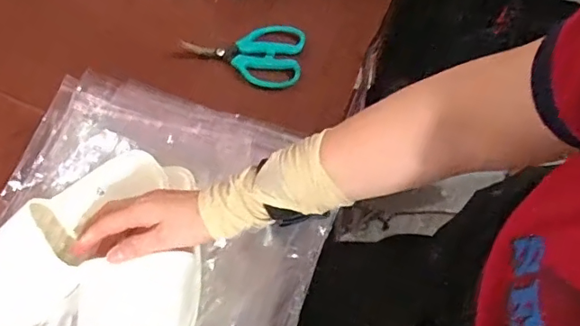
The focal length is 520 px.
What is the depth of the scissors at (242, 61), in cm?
65.1
